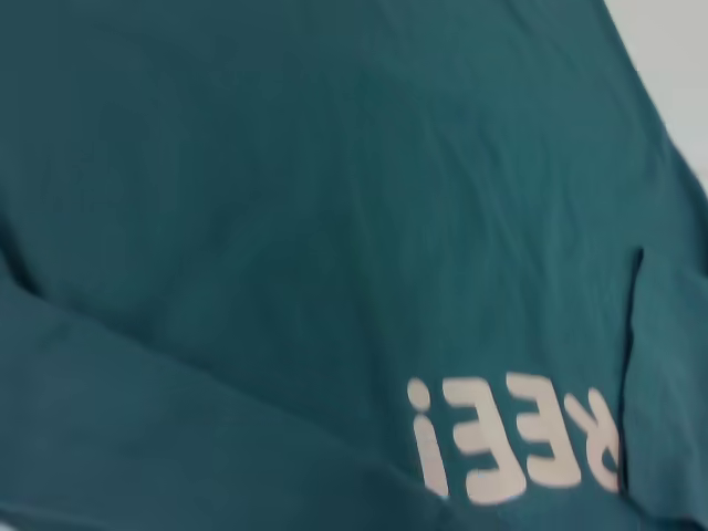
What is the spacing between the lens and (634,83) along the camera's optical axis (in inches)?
23.26

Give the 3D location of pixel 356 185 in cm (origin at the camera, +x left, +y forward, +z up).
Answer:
(-0.5, 33.8, 4.3)

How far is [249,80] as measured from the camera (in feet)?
1.101

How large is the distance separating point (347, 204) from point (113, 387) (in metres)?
0.152

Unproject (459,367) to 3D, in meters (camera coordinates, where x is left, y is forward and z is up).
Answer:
(-0.053, 0.314, -0.046)

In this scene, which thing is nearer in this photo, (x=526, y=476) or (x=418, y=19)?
(x=526, y=476)

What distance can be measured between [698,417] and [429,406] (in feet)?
0.650

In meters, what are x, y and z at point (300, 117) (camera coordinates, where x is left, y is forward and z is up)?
(0.023, 0.342, 0.077)

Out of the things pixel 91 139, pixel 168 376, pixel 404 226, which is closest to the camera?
pixel 168 376

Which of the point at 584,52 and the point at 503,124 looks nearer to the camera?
the point at 503,124

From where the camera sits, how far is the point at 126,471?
0.676 feet

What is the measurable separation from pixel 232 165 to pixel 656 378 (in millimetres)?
270

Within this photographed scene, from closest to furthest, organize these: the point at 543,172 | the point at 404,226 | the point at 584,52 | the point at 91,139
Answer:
1. the point at 91,139
2. the point at 404,226
3. the point at 543,172
4. the point at 584,52

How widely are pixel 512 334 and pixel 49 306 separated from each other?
221 mm

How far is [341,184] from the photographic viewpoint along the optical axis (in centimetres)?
33.3

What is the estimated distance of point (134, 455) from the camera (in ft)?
0.686

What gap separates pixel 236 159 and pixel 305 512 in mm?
156

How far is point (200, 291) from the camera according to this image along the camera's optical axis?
0.259 meters

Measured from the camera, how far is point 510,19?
527 mm

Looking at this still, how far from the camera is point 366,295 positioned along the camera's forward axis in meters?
0.304

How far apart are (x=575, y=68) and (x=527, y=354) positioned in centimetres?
30.2

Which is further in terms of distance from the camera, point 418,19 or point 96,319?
point 418,19

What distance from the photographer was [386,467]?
0.256 metres
